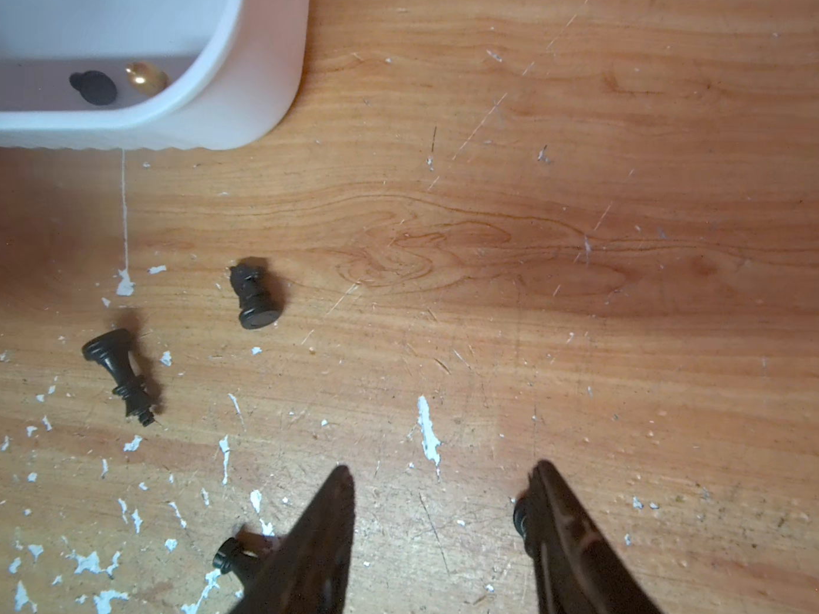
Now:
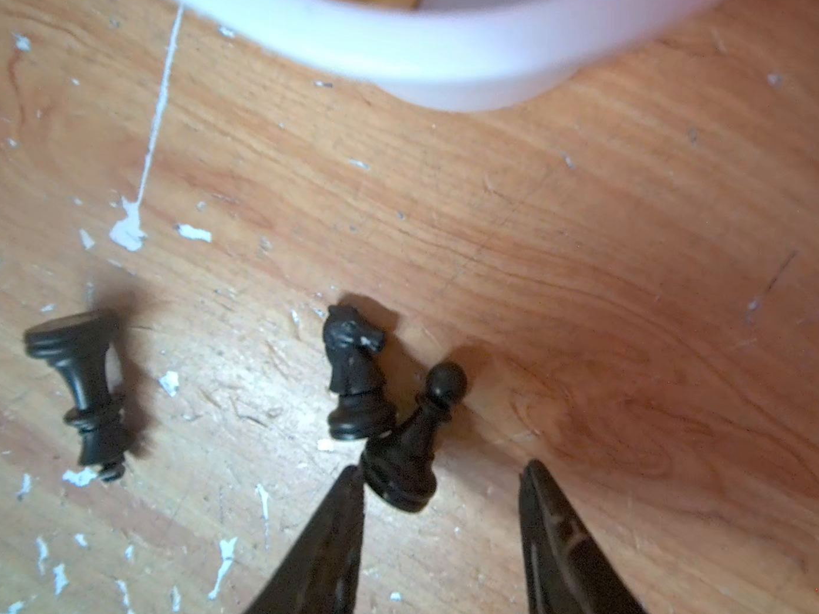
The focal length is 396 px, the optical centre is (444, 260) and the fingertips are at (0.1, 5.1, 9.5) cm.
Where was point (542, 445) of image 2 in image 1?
[364, 288]
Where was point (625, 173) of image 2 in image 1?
[344, 133]
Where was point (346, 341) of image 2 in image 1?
[240, 278]
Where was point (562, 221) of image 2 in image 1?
[326, 170]
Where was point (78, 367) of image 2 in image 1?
[111, 355]
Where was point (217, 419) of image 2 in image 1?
[196, 367]
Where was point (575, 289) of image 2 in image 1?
[345, 198]
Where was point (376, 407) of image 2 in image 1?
[261, 300]
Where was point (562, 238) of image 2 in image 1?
[329, 177]
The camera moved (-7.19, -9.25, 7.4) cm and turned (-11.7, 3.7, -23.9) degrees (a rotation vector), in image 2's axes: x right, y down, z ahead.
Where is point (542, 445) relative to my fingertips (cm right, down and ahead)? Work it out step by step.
Match in image 1: (364, 288)
Lens distortion: small
Without the rotation = (364, 288) rotated by (11.7, -3.7, 23.9) degrees = (349, 167)
Disparity in y = 167 - 445 = -278 px
Pixels from centre = 167 - 260 = -93 px
Depth = (focal length · move down - pixels from centre · move ahead) / disparity = (396 · (-9.25) - (-93) · 7.4) / (-278) = (-3663 - (-688.2)) / (-278) = -2974.8 / (-278) = 10.7 cm
Right of the camera ≈ 2.7 cm
Down from the camera ≈ 4.7 cm
From the fingertips = (right, down, depth) - fingertips = (2.7, 4.7, 10.7) - (0.1, 5.1, 9.5) = (2.6, -0.4, 1.2) cm
If I closed now, would that point be between the fingertips? maybe
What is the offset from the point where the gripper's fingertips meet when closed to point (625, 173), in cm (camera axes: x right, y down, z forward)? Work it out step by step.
Match in image 1: (344, 133)
Lens distortion: small
Without the rotation = (344, 133) rotated by (11.7, -3.7, 23.9) degrees = (391, -5)
Disparity in x = 391 - 625 = -234 px
Pixels from centre = 391 - 444 = -53 px
Depth = (focal length · move right - pixels from centre · move ahead) / disparity = (396 · (-7.19) - (-53) · 7.4) / (-234) = (-2847.24 - (-392.2)) / (-234) = -2455.04 / (-234) = 10.5 cm
Right of the camera = (x - centre x) · depth / focal length = (625 - 444) · 10.5 / 396 = 4.8 cm
Down from the camera = (y - centre y) · depth / focal length = (173 - 260) · 10.5 / 396 = -2.3 cm
From the fingertips = (right, down, depth) - fingertips = (4.8, -2.3, 10.5) - (0.1, 5.1, 9.5) = (4.7, -7.4, 1.0) cm
If I closed now, would that point be between the fingertips? no
